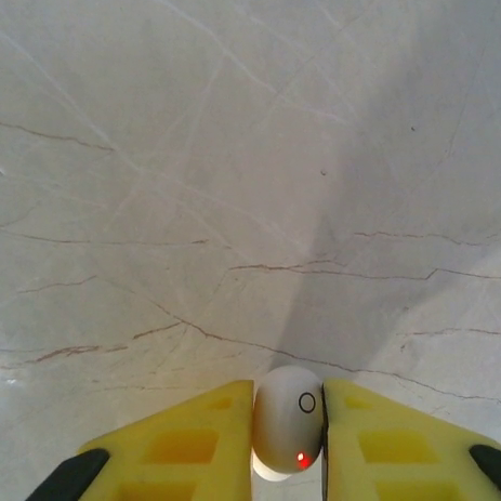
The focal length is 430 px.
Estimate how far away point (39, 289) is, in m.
0.077
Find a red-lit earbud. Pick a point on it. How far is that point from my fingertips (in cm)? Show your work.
Where the fingertips would meet: at (287, 403), depth ≈ 9.3 cm
Red-lit earbud: at (286, 409), depth ≈ 8.3 cm
Forward = object depth - fingertip depth = 8.3 - 9.3 = -1.0 cm
Right of the fingertips ≈ 0.0 cm
Down from the fingertips ≈ -0.2 cm
Total distance = √(forward² + right² + down²) = √((-1.0)² + 0.0² + (-0.2)²) = 1.0 cm
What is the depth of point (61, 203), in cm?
7.4
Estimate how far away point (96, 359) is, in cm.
8.4
